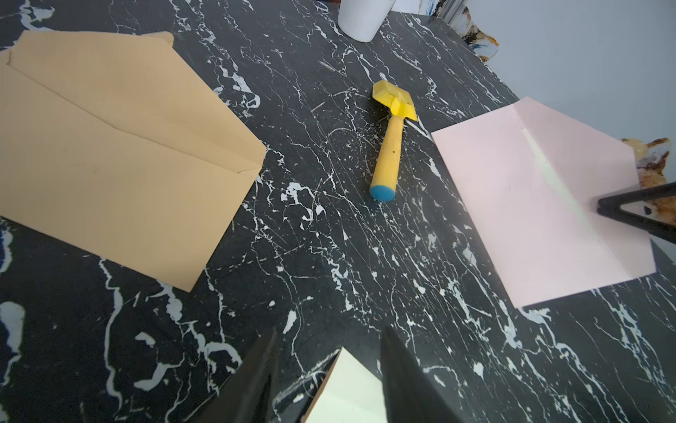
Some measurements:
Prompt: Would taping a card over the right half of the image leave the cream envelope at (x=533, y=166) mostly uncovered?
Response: no

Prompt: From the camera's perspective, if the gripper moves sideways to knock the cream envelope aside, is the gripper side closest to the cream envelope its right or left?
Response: right

